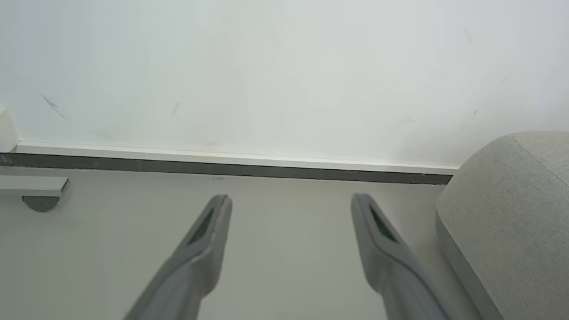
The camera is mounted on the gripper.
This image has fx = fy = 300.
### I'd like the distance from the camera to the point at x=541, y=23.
66.8 centimetres.

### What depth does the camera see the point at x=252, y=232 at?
69.0 centimetres.

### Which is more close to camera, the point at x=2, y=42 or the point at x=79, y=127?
The point at x=2, y=42.

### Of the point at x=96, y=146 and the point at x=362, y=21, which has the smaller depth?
The point at x=362, y=21.

